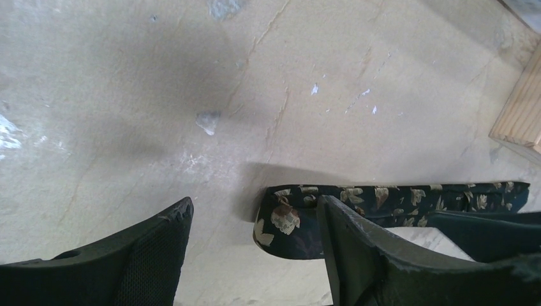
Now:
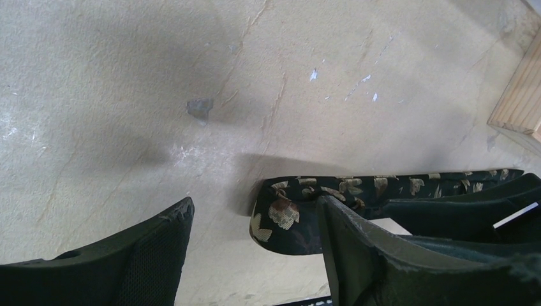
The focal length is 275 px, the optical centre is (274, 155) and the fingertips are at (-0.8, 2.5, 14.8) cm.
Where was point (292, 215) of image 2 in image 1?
[293, 220]
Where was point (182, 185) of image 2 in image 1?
[191, 191]
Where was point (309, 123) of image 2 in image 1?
[310, 135]
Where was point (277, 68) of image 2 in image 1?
[280, 83]
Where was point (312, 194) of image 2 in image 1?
[313, 202]
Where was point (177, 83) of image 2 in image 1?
[188, 96]
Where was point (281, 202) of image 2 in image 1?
[283, 208]
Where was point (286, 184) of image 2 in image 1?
[289, 192]
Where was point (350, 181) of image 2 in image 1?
[351, 190]
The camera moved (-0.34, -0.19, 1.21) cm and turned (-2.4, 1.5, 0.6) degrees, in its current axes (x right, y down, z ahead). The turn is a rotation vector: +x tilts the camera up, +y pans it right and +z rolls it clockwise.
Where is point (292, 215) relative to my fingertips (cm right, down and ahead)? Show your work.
Same point in image 1: (293, 220)
Lens distortion: small
With the camera's turn undone = (293, 220) rotated by (2.4, -1.5, -0.6) degrees = (286, 208)
Disparity in y = 208 - 215 = -7 px, too small to triangulate
Depth by eye ≈ 18.8 cm
Right of the camera = (x - centre x) * depth / focal length = (292 - 274) * 18.8 / 275 = 1.2 cm
Down from the camera = (y - centre y) * depth / focal length = (215 - 155) * 18.8 / 275 = 4.1 cm
From the fingertips = (right, down, depth) - fingertips = (1.2, 4.1, 18.8) - (-0.8, 2.5, 14.8) = (2.0, 1.6, 4.0) cm
Between the fingers? no
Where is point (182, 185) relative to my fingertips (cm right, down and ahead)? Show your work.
Same point in image 1: (191, 191)
Lens distortion: small
With the camera's turn undone = (191, 191) rotated by (2.4, -1.5, -0.6) degrees = (184, 180)
Disparity in y = 180 - 185 = -5 px, too small to triangulate
Depth by eye ≈ 18.1 cm
Right of the camera = (x - centre x) * depth / focal length = (182 - 274) * 18.1 / 275 = -6.1 cm
Down from the camera = (y - centre y) * depth / focal length = (185 - 155) * 18.1 / 275 = 2.0 cm
From the fingertips = (right, down, depth) - fingertips = (-6.1, 2.0, 18.1) - (-0.8, 2.5, 14.8) = (-5.3, -0.5, 3.3) cm
Between the fingers? no
